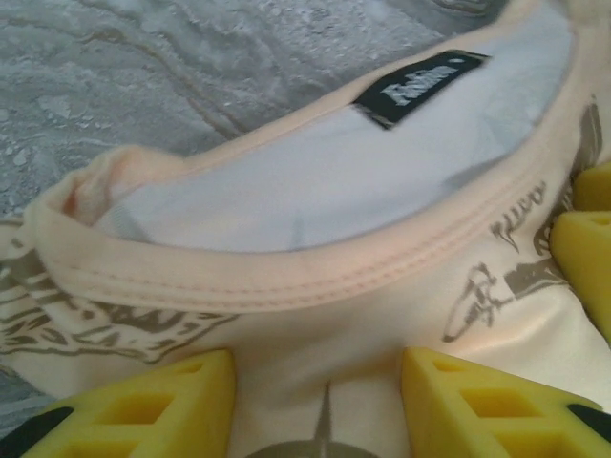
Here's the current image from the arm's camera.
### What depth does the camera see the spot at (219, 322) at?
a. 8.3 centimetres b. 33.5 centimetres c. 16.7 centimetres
a.

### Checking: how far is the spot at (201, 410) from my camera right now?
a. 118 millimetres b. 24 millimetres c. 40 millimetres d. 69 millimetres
d.

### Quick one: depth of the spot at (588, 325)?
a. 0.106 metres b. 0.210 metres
a.

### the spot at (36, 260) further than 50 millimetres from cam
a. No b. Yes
b.

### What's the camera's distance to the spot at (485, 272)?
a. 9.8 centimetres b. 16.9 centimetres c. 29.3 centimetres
a.

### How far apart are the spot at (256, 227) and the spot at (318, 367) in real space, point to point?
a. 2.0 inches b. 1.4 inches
b.

